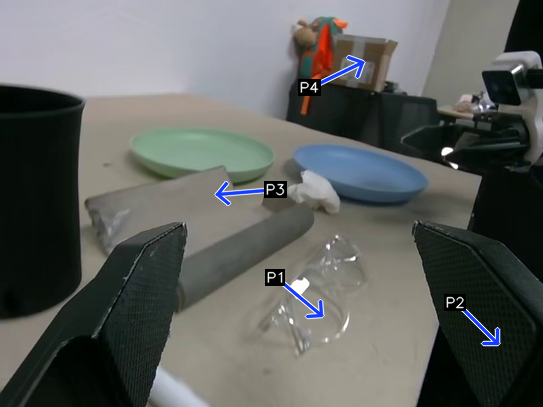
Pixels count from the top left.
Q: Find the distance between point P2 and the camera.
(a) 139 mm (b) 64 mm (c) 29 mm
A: (b) 64 mm
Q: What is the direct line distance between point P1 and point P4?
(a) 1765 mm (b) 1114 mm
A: (b) 1114 mm
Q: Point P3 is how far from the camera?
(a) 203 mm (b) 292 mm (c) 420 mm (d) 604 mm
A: (b) 292 mm
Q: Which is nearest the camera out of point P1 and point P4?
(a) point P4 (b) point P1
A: (b) point P1
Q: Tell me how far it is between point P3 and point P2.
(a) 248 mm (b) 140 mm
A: (a) 248 mm
